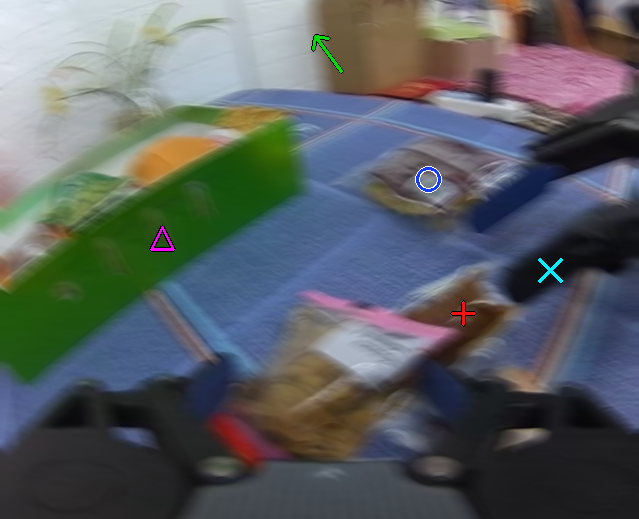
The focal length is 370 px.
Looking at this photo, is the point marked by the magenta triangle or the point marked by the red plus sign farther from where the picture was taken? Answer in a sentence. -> The point marked by the magenta triangle is more distant.
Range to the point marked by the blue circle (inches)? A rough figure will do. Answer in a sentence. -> It's 10 inches away.
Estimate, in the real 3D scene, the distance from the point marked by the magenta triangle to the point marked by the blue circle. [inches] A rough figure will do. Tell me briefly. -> Around 7 inches.
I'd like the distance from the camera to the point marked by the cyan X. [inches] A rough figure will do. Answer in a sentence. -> I'd say 4 inches.
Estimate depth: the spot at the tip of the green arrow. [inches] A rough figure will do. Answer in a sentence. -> The spot at the tip of the green arrow sits about 30 inches away.
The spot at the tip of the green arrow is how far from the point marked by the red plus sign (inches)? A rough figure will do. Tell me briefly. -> Somewhere around 33 inches.
